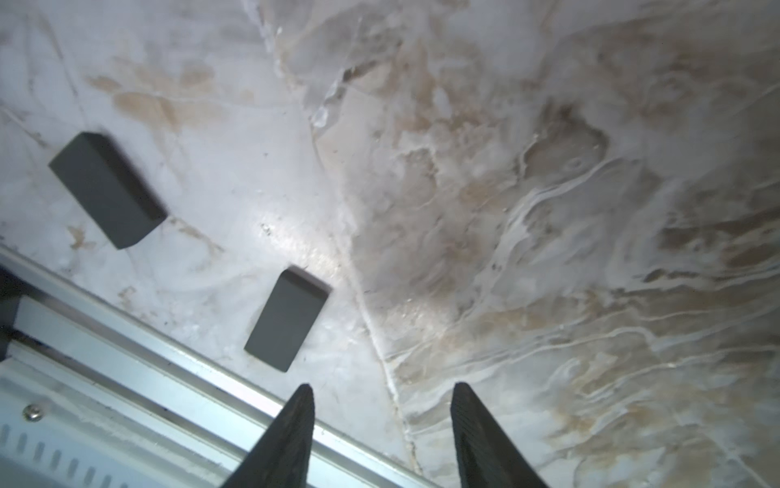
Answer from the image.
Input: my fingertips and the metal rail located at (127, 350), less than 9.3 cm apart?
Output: no
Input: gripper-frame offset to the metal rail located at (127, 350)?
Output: 14.5 cm left / 3.1 cm down / 4.8 cm forward
